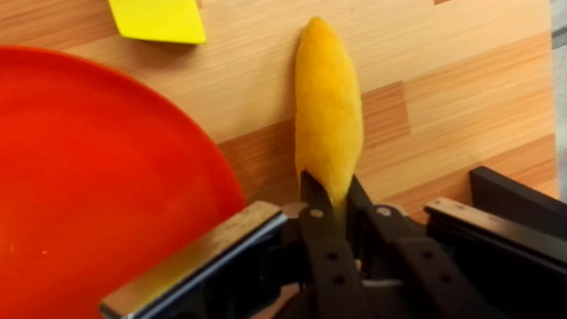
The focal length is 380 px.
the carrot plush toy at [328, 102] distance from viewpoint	6.1 inches
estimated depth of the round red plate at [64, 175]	6.5 inches
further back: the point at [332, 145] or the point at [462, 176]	the point at [462, 176]
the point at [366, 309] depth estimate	3.0 inches
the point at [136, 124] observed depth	6.5 inches
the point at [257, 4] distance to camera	6.5 inches
